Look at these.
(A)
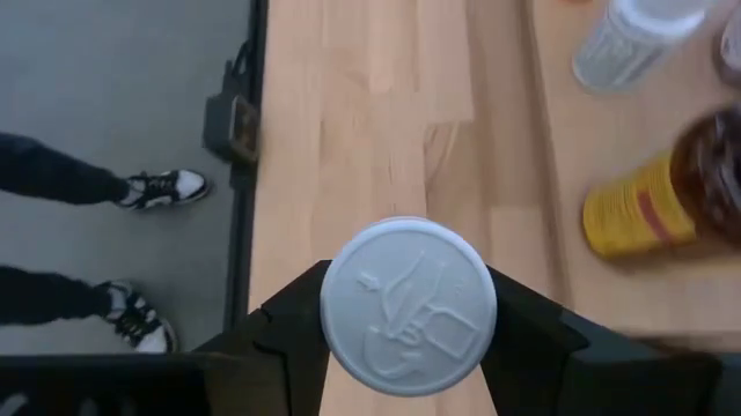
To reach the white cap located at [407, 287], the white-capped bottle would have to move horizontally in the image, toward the left.
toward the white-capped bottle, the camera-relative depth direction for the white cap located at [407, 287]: farther
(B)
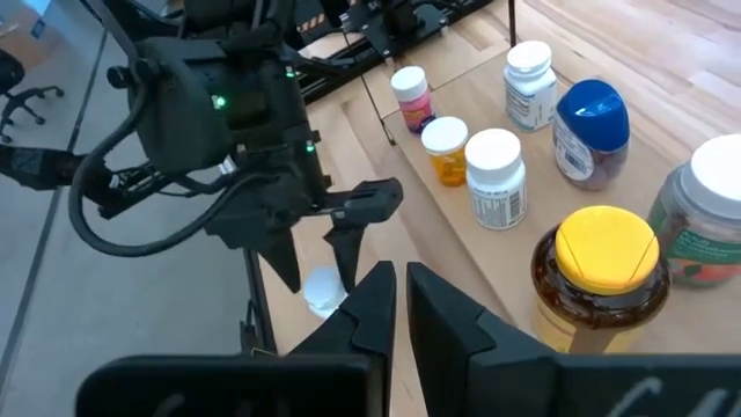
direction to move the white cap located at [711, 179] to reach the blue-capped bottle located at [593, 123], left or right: left
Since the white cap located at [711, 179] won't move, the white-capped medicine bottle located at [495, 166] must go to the right in the image to meet it.
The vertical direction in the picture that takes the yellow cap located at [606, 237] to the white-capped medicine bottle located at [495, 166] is up.
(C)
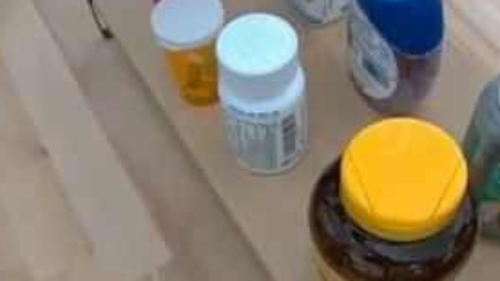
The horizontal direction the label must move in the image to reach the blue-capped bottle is right.
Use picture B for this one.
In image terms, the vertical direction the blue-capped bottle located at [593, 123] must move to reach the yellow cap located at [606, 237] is down.
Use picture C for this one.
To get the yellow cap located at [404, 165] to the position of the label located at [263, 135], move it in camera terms 5 cm to the left, 3 cm up and 12 cm forward.
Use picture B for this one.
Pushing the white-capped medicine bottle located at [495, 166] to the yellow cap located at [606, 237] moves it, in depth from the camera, closer
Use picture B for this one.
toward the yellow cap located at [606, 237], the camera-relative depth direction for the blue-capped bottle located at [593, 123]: closer
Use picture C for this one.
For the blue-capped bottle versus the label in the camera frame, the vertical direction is up.
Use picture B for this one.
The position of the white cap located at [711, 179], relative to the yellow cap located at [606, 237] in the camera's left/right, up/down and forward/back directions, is 7 cm to the right, 3 cm up and 2 cm forward.
